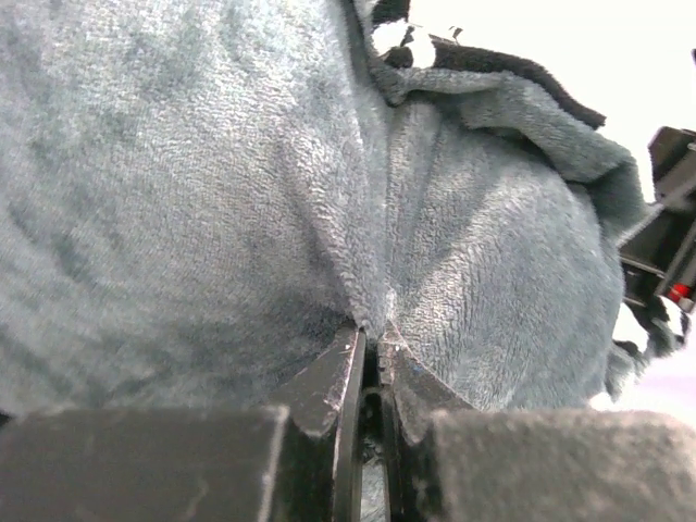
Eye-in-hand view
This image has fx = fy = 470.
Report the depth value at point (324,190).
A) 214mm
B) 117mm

B) 117mm

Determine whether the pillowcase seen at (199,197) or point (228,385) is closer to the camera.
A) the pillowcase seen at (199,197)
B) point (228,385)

A) the pillowcase seen at (199,197)

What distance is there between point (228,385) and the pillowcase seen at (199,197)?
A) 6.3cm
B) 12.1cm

A) 6.3cm

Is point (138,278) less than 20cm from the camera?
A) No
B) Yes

B) Yes

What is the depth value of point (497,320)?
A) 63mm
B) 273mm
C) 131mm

C) 131mm

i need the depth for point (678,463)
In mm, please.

30mm

